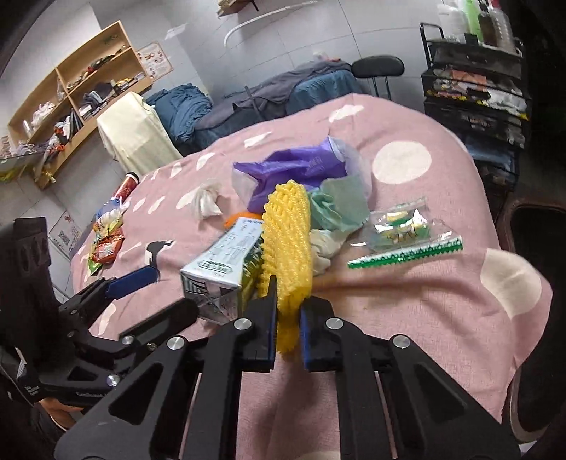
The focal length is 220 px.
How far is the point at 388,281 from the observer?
0.118m

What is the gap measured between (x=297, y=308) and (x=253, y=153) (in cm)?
33.9

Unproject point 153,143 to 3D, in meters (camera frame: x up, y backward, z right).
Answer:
(0.644, -1.326, -1.009)

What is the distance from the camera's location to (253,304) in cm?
9.4

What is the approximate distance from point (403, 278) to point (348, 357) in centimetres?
7.2

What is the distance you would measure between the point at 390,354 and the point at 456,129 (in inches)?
24.89

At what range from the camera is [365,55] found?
0.909 meters

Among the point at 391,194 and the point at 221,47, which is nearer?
the point at 391,194

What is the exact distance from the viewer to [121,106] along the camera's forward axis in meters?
1.125

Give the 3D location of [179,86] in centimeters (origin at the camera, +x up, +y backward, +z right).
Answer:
(173.8, -200.6, -131.7)

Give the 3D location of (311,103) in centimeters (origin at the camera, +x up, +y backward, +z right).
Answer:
(55.8, -85.1, 11.0)

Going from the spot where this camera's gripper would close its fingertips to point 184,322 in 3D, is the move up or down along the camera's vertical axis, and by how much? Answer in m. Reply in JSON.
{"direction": "down", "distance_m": 0.019}

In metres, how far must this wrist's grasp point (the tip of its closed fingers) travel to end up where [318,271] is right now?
0.033

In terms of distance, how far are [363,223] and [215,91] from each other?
2981mm

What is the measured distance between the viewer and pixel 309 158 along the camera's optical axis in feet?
0.669

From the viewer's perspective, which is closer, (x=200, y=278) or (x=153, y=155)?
(x=200, y=278)

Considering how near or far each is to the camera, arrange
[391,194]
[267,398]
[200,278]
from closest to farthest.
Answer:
[267,398] < [200,278] < [391,194]

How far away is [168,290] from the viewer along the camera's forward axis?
0.715 feet

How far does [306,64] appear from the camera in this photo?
1000mm

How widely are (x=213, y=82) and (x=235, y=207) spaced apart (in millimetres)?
2811

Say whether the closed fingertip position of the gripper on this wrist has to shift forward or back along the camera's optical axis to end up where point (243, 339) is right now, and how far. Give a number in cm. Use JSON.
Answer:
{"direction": "back", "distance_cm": 5.7}

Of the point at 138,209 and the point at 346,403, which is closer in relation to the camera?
the point at 346,403

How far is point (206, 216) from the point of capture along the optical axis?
281 millimetres

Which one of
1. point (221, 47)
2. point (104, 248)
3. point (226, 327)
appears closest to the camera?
point (226, 327)

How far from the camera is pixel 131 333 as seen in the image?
8.3 cm

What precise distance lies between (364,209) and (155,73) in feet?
10.701

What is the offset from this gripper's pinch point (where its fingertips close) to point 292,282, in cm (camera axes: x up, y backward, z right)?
(1.2, 3.0, 0.1)
